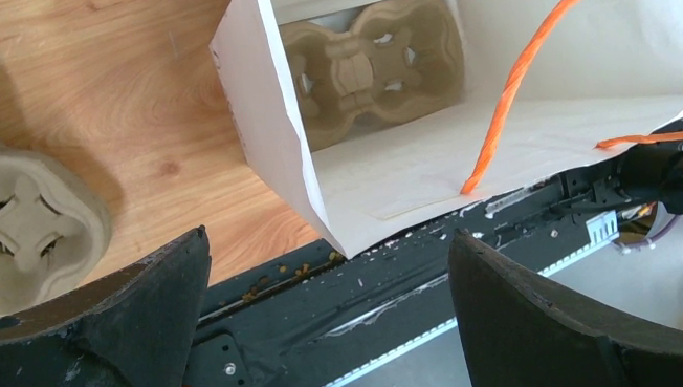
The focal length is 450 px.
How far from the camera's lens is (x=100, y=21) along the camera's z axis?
0.354 m

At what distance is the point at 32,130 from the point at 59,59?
6.0 cm

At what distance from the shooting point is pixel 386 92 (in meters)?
0.434

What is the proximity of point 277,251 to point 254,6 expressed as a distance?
31.0 cm

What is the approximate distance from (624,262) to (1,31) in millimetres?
723

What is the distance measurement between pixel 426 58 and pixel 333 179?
0.225m

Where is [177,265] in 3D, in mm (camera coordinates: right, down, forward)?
(-41, 18, 114)

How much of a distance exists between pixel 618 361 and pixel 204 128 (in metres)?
0.378

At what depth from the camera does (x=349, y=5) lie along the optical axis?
1.226ft

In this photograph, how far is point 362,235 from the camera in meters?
0.170

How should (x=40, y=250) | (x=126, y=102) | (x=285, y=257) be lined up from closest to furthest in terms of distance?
(x=40, y=250), (x=126, y=102), (x=285, y=257)

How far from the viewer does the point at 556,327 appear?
8.0cm

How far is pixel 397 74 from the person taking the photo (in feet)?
1.478

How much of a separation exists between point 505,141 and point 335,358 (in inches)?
12.57

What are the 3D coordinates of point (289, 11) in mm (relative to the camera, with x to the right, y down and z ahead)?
(-39, -136, 334)

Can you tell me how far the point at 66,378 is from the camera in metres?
0.066

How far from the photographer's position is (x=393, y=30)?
0.436 metres

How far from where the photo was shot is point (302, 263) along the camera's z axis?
467 millimetres

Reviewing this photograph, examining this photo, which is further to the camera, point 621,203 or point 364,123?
point 621,203

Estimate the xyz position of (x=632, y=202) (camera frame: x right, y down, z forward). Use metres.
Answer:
(0.357, 0.011, 0.560)

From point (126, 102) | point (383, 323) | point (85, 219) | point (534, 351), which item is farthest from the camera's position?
point (383, 323)

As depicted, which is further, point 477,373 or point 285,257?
point 285,257

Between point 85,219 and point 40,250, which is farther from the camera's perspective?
point 40,250
